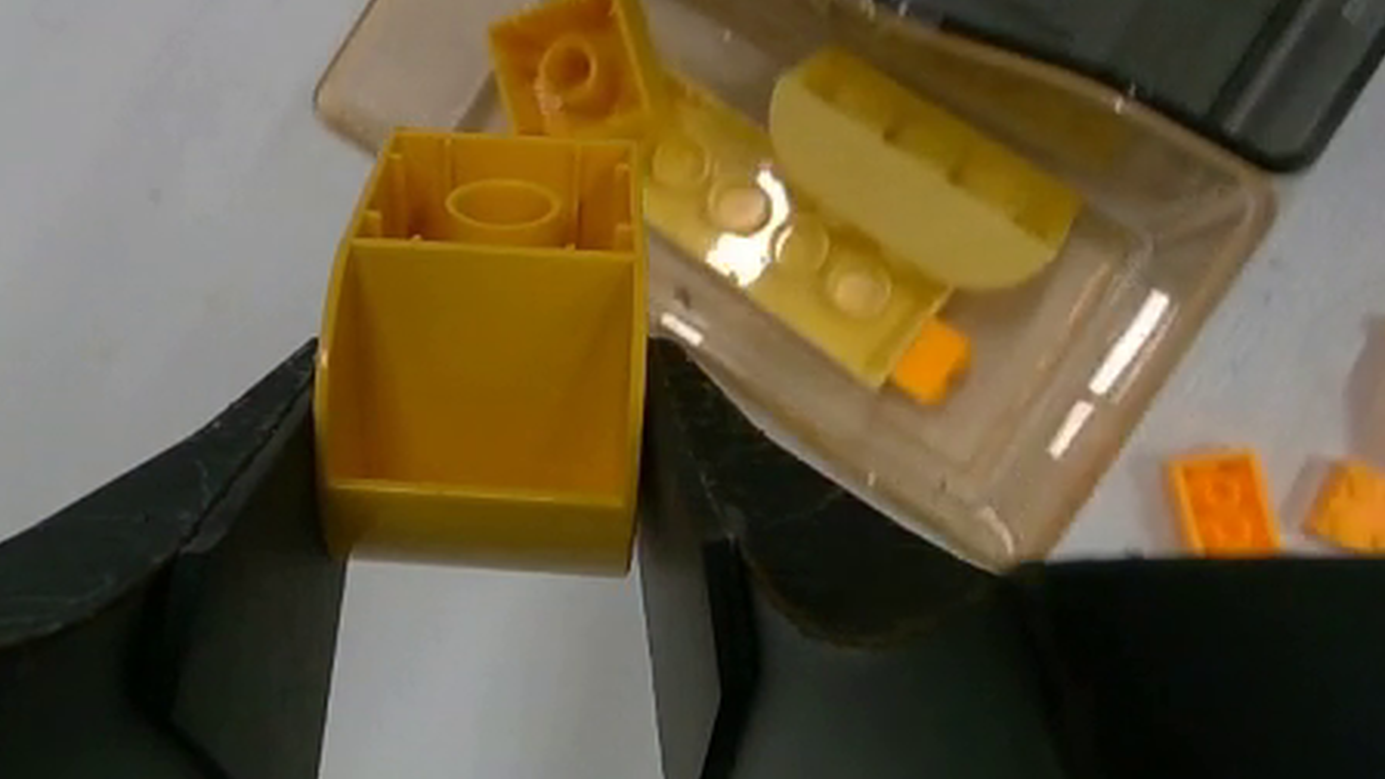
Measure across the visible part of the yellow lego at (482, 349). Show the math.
Real size ≈ 3.2 cm
Endpoints: (322, 340), (646, 359)
Apparent size = √((646 - 322)² + (359 - 340)²) = 325 px
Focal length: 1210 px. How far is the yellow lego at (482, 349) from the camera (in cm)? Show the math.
Depth = focal length × real size / apparent size = 1210 × 3.2 / 325 = 11.9 cm
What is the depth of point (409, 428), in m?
0.13
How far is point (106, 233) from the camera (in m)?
0.32
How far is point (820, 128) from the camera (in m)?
0.24
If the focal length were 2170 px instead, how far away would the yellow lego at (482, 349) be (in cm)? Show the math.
Depth = focal length × real size / apparent size = 2170 × 3.2 / 325 = 21.4 cm
